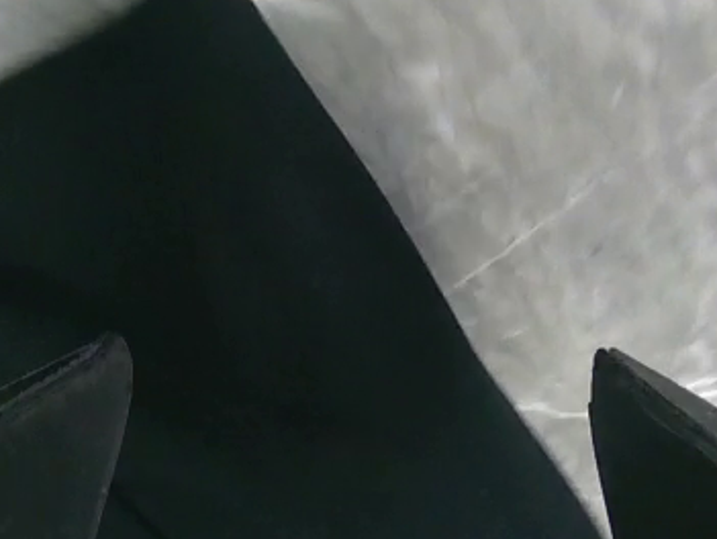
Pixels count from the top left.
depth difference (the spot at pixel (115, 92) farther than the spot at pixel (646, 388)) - 0.07 metres
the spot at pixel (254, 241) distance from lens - 0.21 metres
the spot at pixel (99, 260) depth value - 0.20 metres
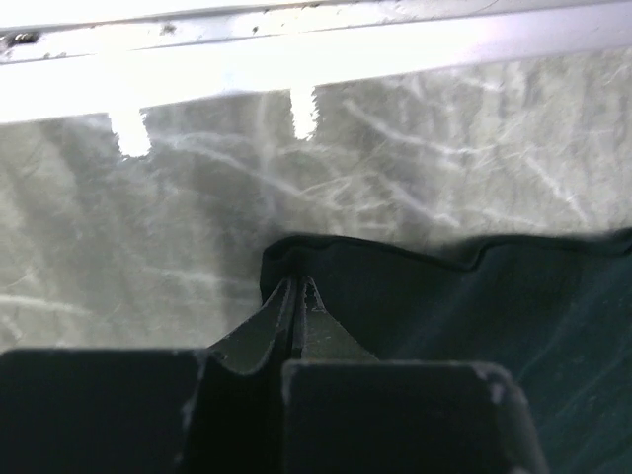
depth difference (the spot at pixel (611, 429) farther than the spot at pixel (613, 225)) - 0.05 metres
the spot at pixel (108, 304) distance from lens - 0.14 metres
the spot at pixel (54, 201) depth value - 0.12 metres
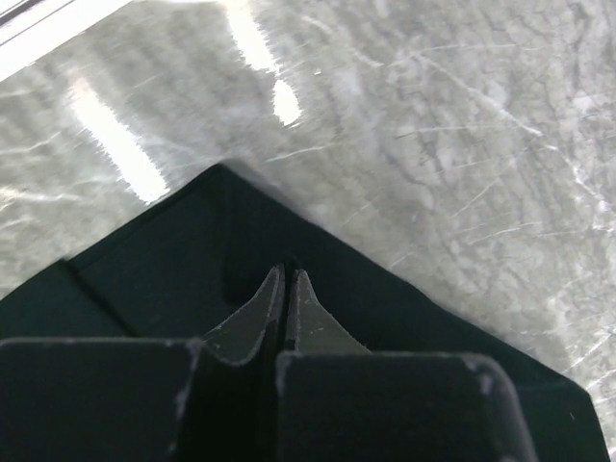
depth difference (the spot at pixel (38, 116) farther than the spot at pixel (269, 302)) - 0.07 metres
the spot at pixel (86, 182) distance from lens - 0.19 metres
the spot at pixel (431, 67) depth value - 0.20 metres
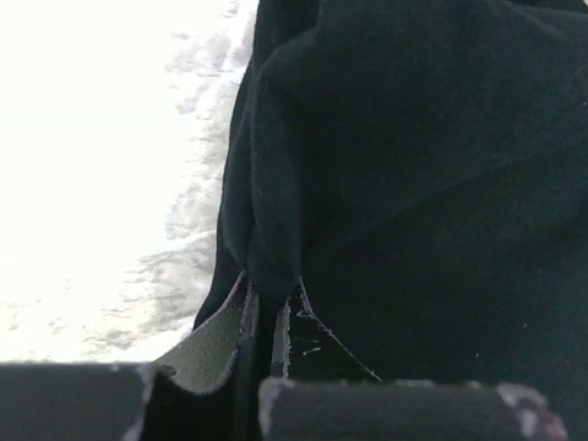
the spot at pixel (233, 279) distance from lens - 0.15 metres
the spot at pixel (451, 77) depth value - 0.13 metres
